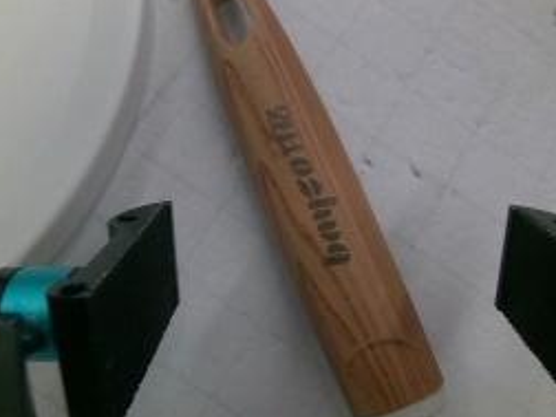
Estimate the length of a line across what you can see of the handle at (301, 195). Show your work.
Actual span ≈ 2.2 cm
Opposite edges: (268, 209), (356, 173)
Apparent span = √((356 − 268)² + (209 − 173)²) = 95 px
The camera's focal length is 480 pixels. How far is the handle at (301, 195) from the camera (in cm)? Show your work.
Depth = focal length × actual span / apparent span = 480 × 2.2 / 95 = 11.1 cm
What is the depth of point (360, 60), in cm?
13.7
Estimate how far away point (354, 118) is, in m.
0.133
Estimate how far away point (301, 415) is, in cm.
11.5
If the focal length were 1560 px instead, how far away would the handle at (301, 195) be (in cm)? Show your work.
Depth = focal length × actual span / apparent span = 1560 × 2.2 / 95 = 36.1 cm
